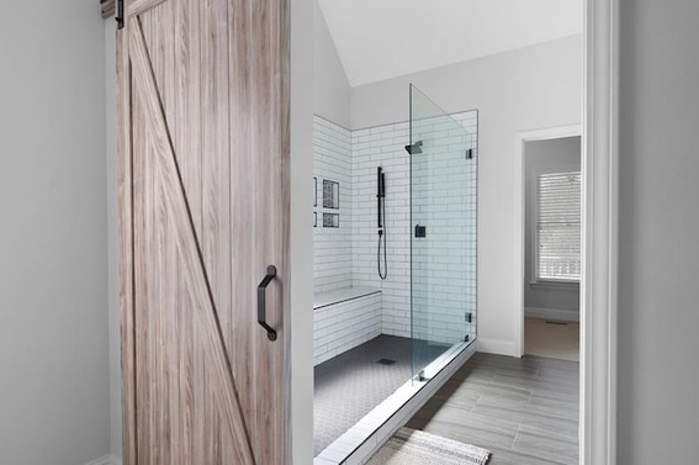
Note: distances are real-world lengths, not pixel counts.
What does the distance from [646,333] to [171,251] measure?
4.94ft

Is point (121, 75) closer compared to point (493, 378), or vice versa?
point (121, 75)

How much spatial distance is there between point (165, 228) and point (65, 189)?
0.57 metres

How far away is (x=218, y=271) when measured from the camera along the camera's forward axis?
1426 mm

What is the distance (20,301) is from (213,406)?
3.05ft

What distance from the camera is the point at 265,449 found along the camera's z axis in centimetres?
130

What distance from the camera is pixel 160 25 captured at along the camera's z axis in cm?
162

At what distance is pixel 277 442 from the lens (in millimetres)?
1279

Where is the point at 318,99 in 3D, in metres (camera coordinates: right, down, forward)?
(-0.31, -1.35, 4.16)

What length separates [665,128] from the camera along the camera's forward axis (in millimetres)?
815

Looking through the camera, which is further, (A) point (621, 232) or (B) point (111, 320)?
(B) point (111, 320)

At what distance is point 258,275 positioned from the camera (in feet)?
4.31

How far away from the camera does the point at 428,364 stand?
122 inches

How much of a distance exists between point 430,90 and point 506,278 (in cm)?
203

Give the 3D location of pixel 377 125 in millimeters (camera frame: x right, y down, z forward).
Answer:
(318, -1201, 4604)

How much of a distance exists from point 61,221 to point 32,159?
0.88 ft

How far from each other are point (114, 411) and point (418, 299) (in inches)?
81.6

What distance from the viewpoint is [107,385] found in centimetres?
193

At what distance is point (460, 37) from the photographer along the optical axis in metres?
3.87

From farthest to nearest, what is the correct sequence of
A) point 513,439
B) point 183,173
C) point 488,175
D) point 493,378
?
point 488,175
point 493,378
point 513,439
point 183,173

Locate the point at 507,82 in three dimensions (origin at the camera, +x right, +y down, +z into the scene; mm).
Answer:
(1464, -1392, 3813)

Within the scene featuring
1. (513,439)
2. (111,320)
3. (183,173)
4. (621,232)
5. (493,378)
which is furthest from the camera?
(493,378)

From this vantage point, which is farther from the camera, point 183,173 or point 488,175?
point 488,175
